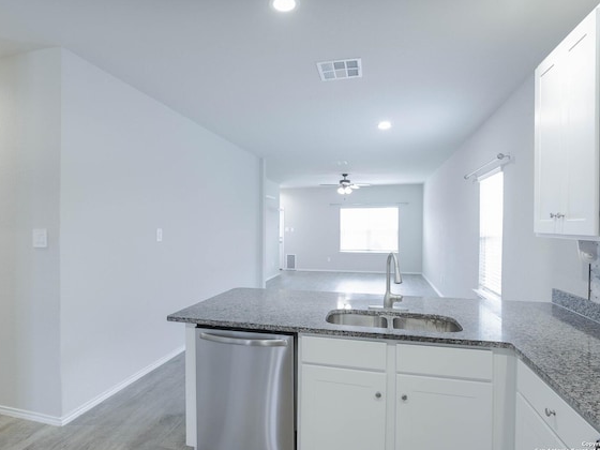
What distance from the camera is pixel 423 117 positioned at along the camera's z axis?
381 cm

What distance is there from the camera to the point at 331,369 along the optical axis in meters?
1.75

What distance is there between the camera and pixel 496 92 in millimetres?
3100

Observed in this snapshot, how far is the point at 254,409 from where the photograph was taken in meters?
1.84

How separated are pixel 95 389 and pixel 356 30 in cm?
307

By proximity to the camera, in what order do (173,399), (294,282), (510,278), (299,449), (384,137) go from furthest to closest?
(294,282) → (384,137) → (510,278) → (173,399) → (299,449)

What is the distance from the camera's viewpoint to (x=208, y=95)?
125 inches

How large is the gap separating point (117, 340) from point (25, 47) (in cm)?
221

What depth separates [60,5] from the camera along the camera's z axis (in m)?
1.83

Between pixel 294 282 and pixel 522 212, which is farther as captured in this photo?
pixel 294 282

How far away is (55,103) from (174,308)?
212 centimetres

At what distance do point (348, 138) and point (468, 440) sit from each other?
3.74 metres

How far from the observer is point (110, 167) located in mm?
2739

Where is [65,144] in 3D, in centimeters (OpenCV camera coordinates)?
(-158, -55, 233)

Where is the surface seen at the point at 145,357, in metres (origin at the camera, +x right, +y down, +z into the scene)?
(-1.41, 1.21, 3.17)

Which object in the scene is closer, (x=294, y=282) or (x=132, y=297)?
(x=132, y=297)

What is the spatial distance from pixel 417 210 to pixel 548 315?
8.31 meters

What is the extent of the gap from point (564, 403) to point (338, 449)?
1021 mm

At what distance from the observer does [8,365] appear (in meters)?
2.40

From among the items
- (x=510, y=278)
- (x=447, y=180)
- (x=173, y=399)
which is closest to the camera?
(x=173, y=399)

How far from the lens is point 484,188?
13.7 ft

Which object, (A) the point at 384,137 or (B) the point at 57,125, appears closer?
(B) the point at 57,125

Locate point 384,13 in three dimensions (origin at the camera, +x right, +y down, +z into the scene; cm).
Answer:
(46, -115, 196)
